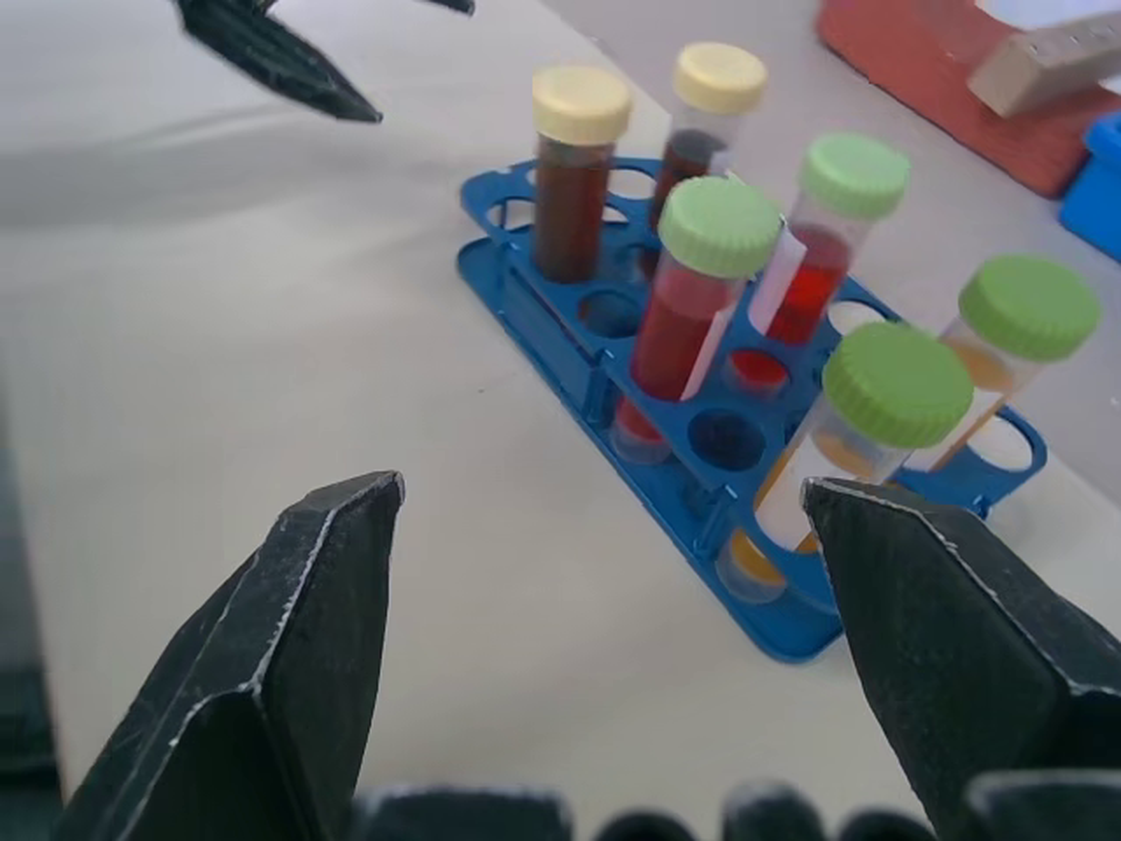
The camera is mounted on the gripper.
> How wide does the hand have to open to take the cream cap @ (582, 104), in centimeters? Round it.
3 centimetres
